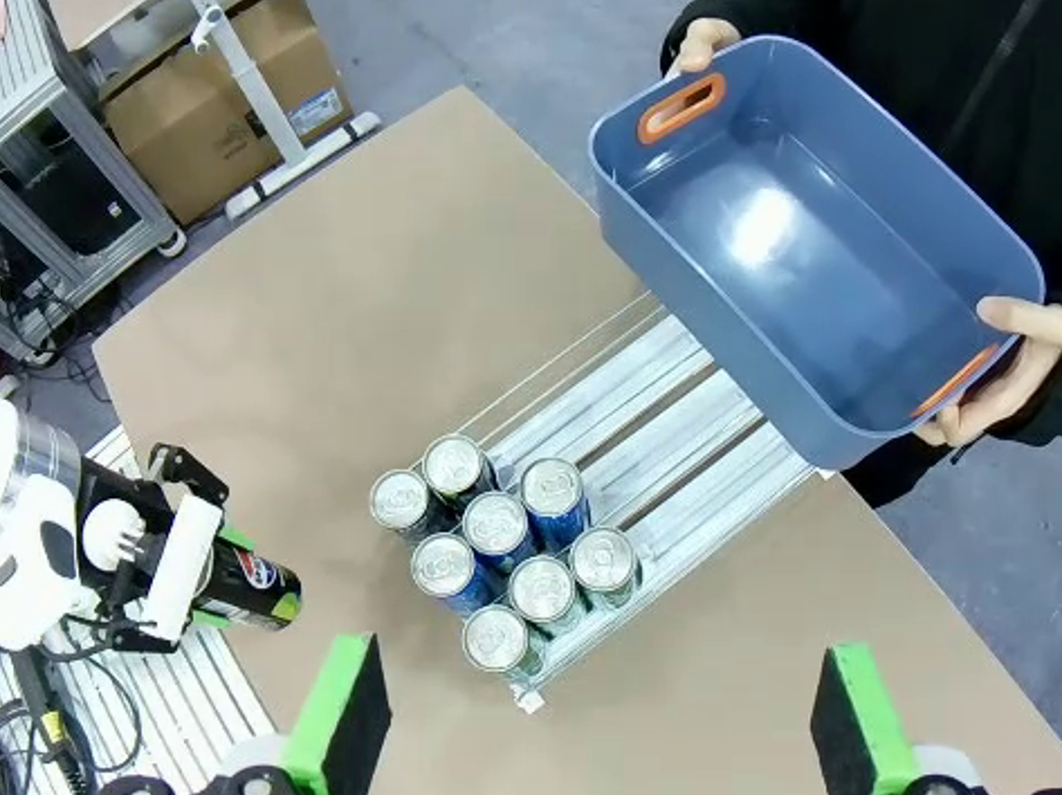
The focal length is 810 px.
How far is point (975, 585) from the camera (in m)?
1.590
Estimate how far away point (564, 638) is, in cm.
72.5
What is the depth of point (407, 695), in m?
0.735
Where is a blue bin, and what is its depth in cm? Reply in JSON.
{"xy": [825, 257], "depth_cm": 58.5}
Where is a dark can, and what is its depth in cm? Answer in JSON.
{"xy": [495, 517], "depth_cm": 63.7}
